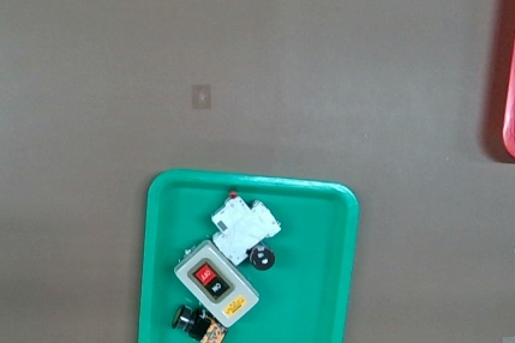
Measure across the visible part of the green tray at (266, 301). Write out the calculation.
Physical size ≈ 26.2 cm
Edge pixels: (141, 292), (346, 308)
Apparent size = √((346 − 141)² + (308 − 292)²) = 206 px
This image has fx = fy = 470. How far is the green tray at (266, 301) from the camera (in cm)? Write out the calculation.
Depth = focal length × physical size ÷ apparent size = 470 × 26.2 ÷ 206 = 59.8 cm
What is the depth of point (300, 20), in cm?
57.2
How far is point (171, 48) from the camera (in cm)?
57.4
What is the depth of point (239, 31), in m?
0.572
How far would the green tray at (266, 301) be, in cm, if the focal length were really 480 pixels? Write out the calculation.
Depth = focal length × physical size ÷ apparent size = 480 × 26.2 ÷ 206 = 61.0 cm
